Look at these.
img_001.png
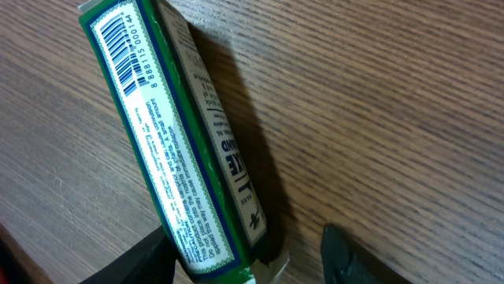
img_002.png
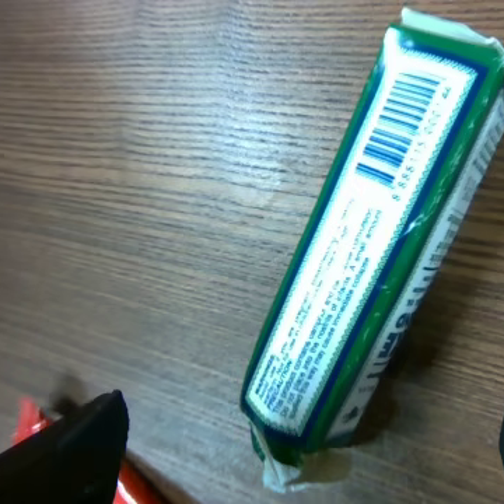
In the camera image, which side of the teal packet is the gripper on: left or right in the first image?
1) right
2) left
1
